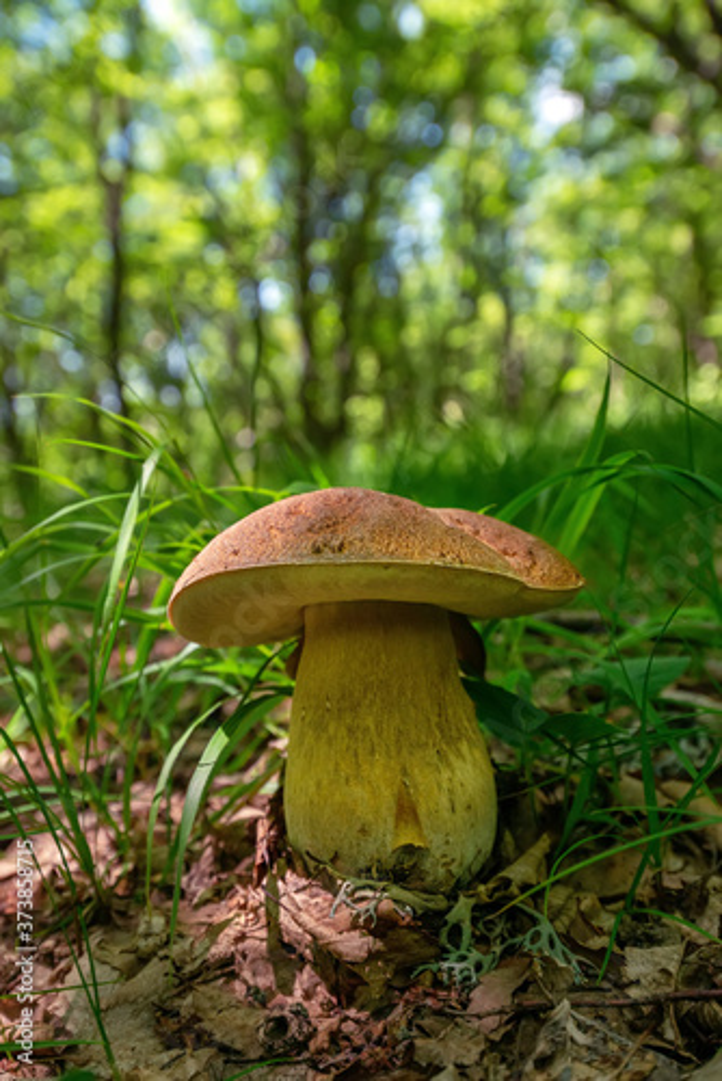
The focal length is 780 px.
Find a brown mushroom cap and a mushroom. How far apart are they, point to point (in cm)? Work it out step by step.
Brown mushroom cap: pixel (359, 567), depth ≈ 22.2 cm
Mushroom: pixel (377, 666), depth ≈ 26.9 cm
Gap in the image plane ≈ 3.7 cm
Depth gap = 26.9 − 22.2 = 4.7 cm
Straight-line distance = √(gap in the image plane² + depth gap²) = √(3.7² + 4.7²) = 6.0 cm
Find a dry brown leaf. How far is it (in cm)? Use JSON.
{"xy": [496, 993], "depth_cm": 23.0}
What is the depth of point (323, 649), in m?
0.275
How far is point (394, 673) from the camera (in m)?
0.269
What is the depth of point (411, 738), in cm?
26.2
